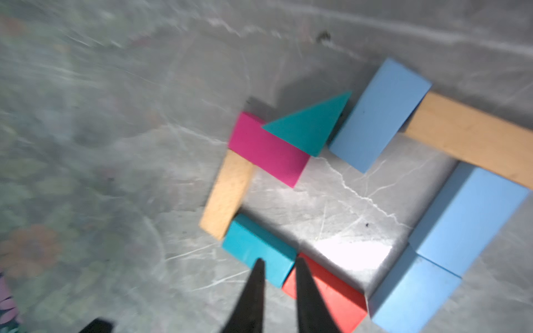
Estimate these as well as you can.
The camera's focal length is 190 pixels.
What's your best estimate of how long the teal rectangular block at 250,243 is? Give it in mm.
Around 57 millimeters long.

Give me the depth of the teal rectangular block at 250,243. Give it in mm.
150 millimeters, roughly.

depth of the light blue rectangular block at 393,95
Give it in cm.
Maybe 10.9 centimeters.

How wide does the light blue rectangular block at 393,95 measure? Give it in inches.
Probably around 1.1 inches.

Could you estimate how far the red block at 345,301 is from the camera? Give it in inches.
Close to 5.4 inches.

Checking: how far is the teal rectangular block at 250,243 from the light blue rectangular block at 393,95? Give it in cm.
~13.6 centimeters

